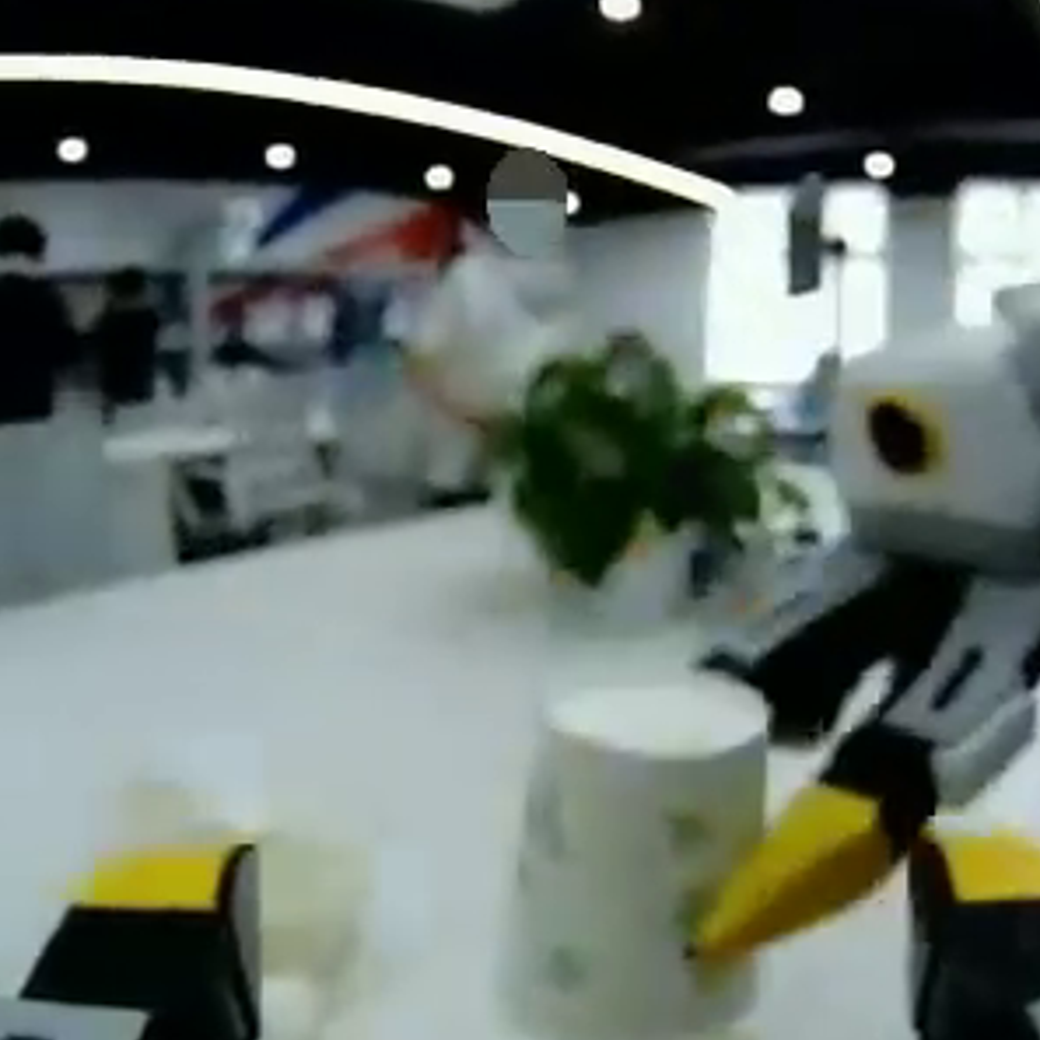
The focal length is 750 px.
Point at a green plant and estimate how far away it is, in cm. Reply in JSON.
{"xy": [614, 456], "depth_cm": 75.6}
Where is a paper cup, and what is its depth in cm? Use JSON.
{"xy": [646, 796], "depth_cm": 14.0}
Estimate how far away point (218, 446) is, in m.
2.650
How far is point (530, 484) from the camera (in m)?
0.829
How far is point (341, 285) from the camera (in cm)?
520.8
